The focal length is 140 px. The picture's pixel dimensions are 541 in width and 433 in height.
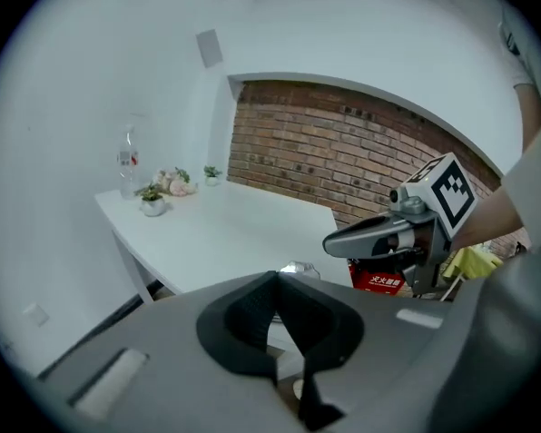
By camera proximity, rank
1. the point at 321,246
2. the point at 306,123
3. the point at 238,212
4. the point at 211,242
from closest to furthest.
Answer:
the point at 211,242 → the point at 321,246 → the point at 238,212 → the point at 306,123

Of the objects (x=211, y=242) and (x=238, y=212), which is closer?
(x=211, y=242)

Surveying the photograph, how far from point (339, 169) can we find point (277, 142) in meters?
0.413

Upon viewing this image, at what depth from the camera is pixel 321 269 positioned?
0.815 ft

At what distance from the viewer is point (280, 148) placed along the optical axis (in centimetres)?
78.1

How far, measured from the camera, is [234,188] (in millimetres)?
640

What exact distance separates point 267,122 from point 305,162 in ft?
1.169

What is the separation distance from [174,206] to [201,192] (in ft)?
0.513

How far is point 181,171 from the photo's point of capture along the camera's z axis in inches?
18.44

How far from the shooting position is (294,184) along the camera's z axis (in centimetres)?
83.4

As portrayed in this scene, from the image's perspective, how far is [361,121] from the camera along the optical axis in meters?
0.585

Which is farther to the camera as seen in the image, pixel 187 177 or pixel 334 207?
pixel 334 207

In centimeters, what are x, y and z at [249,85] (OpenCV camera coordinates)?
(-15.0, -86.6, 68.1)

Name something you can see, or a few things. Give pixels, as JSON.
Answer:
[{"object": "metal clip", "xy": [297, 269]}]

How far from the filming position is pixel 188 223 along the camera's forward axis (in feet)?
0.975

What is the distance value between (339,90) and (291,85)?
0.955 ft

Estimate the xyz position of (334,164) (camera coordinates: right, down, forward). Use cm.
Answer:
(37.6, -30.2, 72.3)

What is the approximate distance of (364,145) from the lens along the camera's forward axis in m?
0.631
